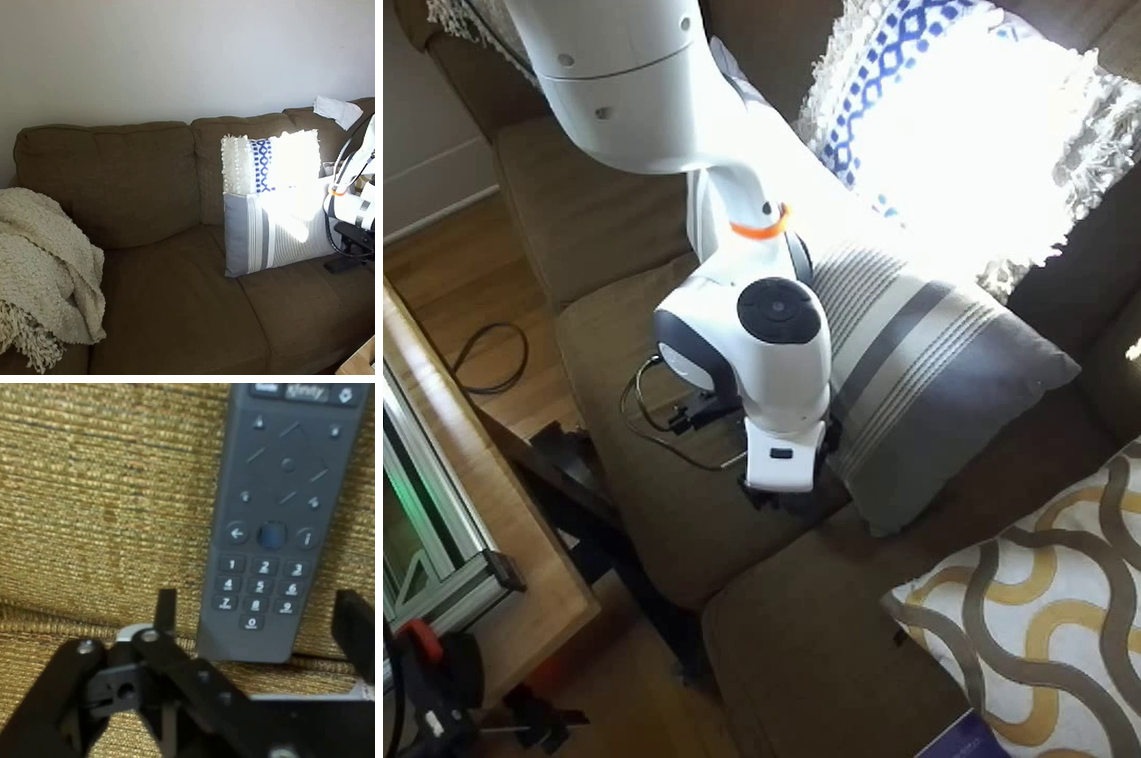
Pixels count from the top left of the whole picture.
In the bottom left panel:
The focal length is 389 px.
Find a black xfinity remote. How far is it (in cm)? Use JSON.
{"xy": [272, 516], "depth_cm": 14.3}
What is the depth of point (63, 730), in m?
0.08
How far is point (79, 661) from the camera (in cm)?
10.7
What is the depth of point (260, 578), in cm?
15.6
